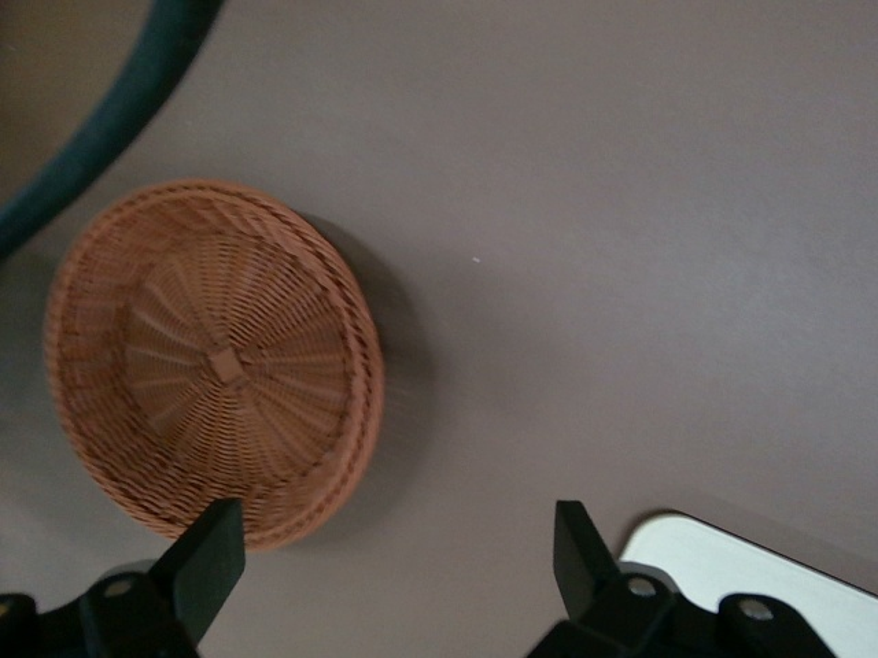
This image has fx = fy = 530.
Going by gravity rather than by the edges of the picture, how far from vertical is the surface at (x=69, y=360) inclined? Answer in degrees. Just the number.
31
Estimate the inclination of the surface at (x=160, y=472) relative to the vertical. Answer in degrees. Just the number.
34
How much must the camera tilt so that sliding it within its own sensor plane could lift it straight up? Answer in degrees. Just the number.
75
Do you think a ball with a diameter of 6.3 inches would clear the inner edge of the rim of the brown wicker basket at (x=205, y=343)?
Yes.
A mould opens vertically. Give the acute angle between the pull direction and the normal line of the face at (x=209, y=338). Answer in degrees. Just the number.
4
